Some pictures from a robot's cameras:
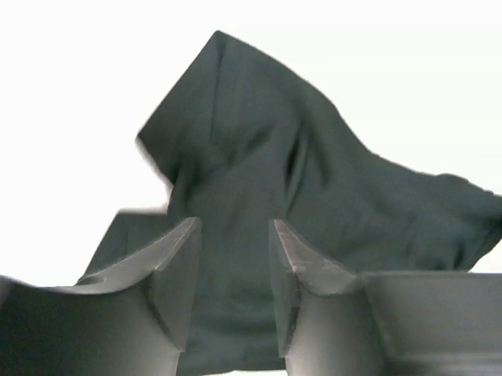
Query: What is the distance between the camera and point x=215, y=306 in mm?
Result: approx. 299 mm
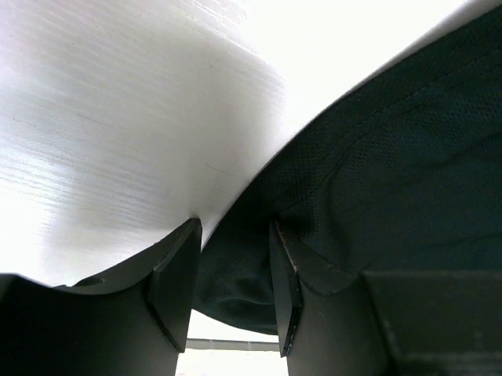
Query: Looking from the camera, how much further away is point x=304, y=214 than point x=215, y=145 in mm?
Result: approx. 34 mm
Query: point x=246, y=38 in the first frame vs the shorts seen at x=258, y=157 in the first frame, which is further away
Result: the shorts seen at x=258, y=157 in the first frame
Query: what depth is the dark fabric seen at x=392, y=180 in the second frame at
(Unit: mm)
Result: approx. 138 mm
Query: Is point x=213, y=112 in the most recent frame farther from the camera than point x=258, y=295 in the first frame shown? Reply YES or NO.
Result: NO
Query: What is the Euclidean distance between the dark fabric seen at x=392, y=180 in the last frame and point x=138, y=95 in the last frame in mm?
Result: approx. 111 mm
